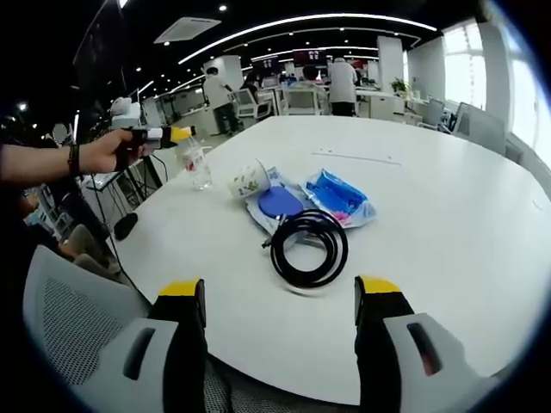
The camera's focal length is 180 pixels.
### Hey, how wide's the paper cup at (251, 181)? (in mm)
Approx. 77 millimetres

### What distance separates the paper cup at (251, 181) from the camera? (in mm)
Approx. 366 millimetres

